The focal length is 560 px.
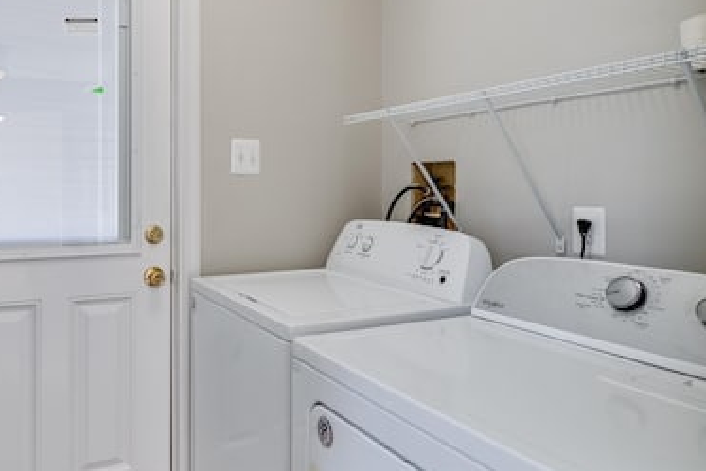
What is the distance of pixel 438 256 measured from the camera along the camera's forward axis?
5.35 ft

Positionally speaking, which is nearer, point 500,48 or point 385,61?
point 500,48

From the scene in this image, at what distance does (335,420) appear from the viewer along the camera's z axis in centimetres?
108

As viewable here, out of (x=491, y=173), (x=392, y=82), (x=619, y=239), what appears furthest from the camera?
(x=392, y=82)

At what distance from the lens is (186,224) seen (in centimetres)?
183

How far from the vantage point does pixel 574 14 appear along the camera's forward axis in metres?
1.59

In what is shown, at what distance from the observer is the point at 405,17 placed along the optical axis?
213 centimetres

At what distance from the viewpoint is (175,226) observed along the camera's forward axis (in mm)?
1850

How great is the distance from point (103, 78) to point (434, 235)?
3.81ft

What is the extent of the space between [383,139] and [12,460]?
67.7 inches

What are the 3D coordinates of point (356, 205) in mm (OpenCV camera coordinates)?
(3, -124, 2225)

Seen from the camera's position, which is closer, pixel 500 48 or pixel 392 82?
pixel 500 48

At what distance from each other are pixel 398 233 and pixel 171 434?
1.04 metres

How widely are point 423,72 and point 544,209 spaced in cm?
71

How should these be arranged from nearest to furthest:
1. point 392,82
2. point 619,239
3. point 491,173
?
point 619,239
point 491,173
point 392,82

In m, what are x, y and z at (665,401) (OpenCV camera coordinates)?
(0.47, 0.25, 0.99)

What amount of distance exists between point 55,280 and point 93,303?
144 millimetres

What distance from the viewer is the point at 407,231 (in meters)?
1.78

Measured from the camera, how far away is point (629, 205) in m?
1.51

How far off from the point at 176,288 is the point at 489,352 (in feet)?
3.59

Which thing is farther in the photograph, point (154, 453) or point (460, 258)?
point (154, 453)

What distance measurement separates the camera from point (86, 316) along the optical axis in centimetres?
171

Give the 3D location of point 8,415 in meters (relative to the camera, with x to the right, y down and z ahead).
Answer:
(-1.06, 0.56, 1.60)
